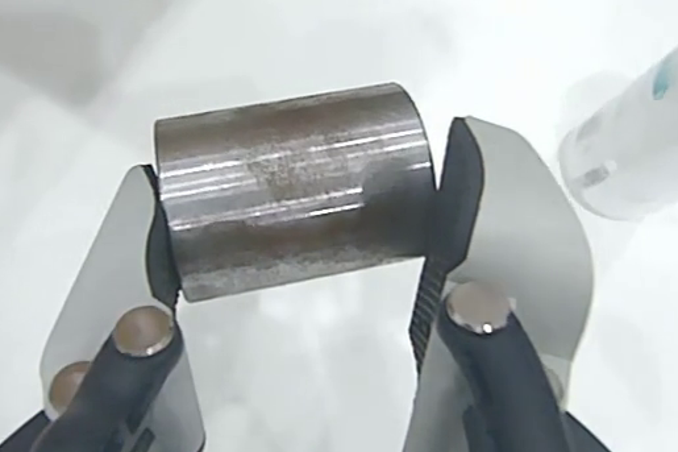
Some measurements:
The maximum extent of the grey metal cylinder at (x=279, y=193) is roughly 46 millimeters.
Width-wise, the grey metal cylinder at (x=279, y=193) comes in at 32 millimeters.
